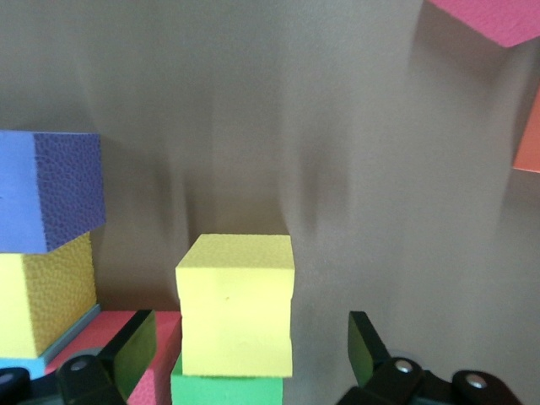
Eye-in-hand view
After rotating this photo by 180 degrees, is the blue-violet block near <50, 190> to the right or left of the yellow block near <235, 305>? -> right
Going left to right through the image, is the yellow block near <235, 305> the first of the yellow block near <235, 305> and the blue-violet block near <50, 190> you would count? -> no
